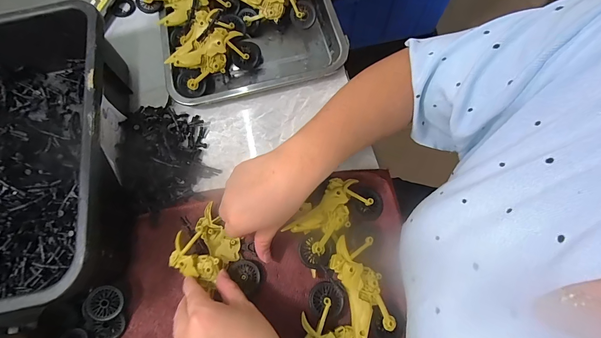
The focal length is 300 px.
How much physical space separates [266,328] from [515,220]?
215mm

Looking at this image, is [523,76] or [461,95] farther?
[461,95]

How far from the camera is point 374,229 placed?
358mm

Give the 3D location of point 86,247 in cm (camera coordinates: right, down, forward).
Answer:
(-19.7, 7.2, 28.0)

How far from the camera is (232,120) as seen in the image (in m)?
0.428

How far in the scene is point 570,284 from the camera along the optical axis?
17.5 centimetres

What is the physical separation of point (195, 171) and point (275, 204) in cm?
16.3

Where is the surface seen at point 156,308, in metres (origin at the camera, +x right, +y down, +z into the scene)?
(-0.164, 0.159, 0.346)

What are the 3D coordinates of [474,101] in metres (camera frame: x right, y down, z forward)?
(0.163, -0.063, 0.285)

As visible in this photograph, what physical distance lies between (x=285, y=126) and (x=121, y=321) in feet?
0.983

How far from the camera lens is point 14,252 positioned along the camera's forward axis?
1.151 ft

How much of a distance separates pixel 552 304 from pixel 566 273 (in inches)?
0.79

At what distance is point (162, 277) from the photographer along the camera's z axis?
0.353m

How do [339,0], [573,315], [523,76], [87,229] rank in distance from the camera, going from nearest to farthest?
1. [573,315]
2. [523,76]
3. [87,229]
4. [339,0]

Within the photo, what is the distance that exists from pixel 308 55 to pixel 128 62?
0.283 meters

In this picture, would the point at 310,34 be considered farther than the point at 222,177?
Yes

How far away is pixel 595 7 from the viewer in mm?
205

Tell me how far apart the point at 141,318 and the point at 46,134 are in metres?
0.286

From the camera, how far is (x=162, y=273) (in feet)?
1.161

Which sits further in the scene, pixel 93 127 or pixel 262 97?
pixel 262 97

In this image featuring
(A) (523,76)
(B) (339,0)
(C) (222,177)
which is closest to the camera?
(A) (523,76)

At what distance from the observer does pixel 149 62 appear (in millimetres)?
470

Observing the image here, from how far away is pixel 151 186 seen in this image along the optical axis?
37.2cm
